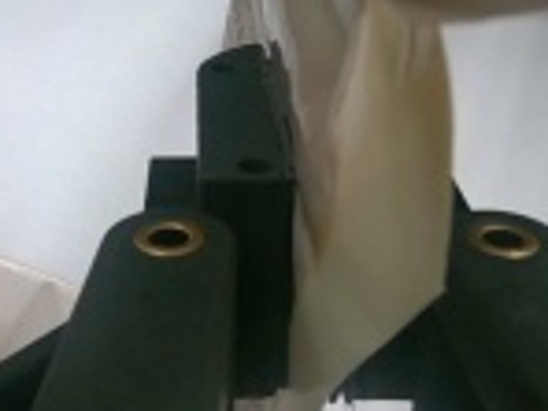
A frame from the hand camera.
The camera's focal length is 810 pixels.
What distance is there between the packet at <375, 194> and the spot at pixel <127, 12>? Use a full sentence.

A straight line from the packet at <375, 194> to the spot at pixel <127, 12> would be 0.351 meters long.

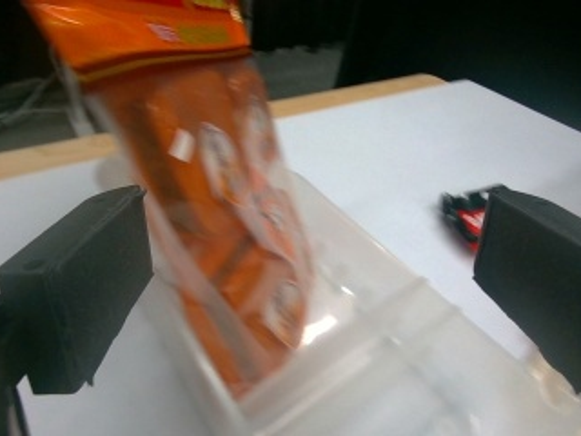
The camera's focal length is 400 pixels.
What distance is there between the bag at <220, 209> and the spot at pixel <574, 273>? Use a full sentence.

A straight line from the bag at <220, 209> to the spot at pixel <574, 273> would be 0.118 meters long.

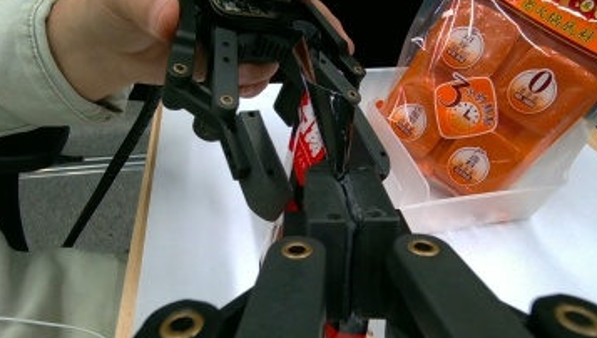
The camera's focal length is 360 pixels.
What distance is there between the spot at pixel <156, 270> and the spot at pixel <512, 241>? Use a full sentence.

A straight line from the spot at pixel <156, 270> to the spot at pixel <512, 241> would be 0.302 meters long.

